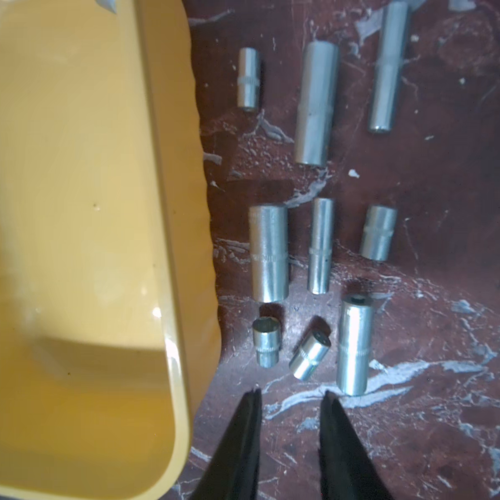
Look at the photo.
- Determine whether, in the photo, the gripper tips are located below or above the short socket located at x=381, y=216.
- Below
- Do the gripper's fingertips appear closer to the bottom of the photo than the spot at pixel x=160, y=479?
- No
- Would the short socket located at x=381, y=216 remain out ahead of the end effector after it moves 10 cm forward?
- No
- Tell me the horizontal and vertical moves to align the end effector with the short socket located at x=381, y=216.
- Right by 4.4 cm, then up by 4.0 cm
